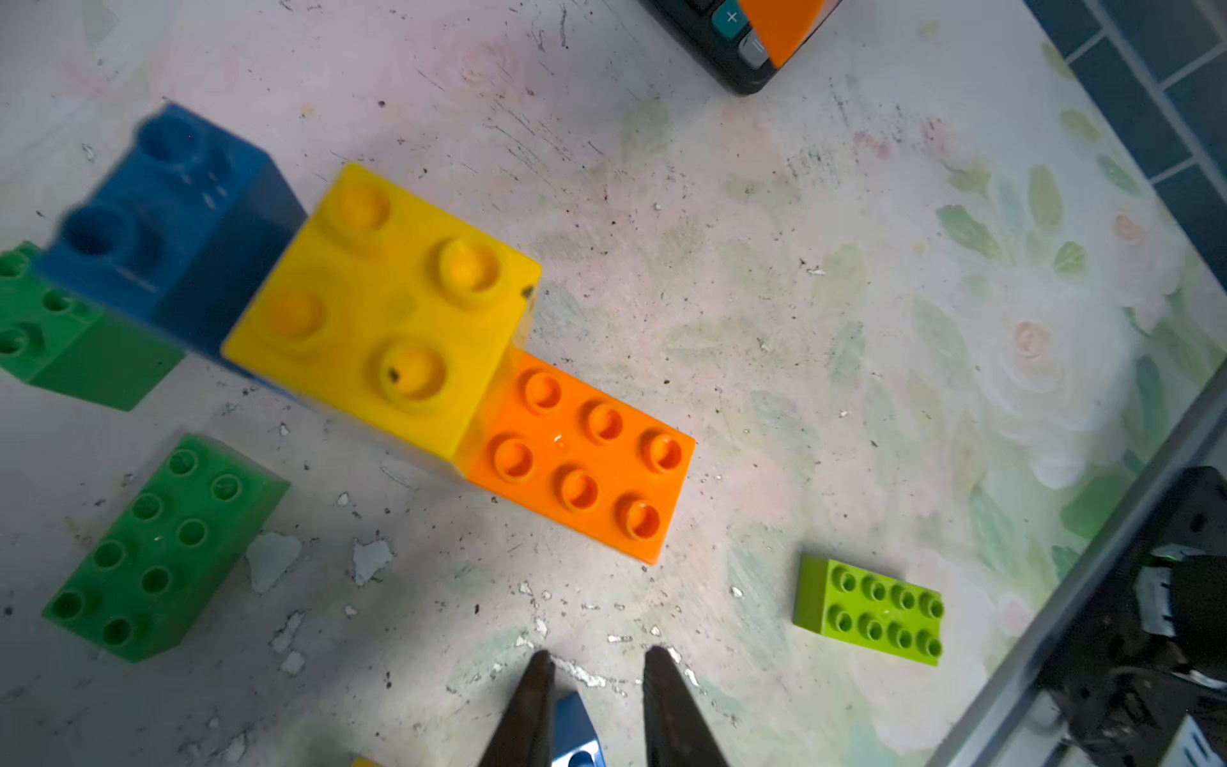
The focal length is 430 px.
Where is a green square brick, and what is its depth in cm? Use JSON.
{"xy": [134, 597], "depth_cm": 13.6}
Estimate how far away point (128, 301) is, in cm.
6.0
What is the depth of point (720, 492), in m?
0.209
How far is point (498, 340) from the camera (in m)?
0.064
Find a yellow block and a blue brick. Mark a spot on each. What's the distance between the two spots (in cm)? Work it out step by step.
Yellow block: pixel (385, 315), depth ≈ 6.1 cm
Blue brick: pixel (168, 248), depth ≈ 6.2 cm
Offset across the image ≈ 3.3 cm
Depth offset = 6.2 − 6.1 = 0.1 cm
Total distance = √(offset across the image² + depth offset²) = √(3.3² + 0.1²) = 3.3 cm
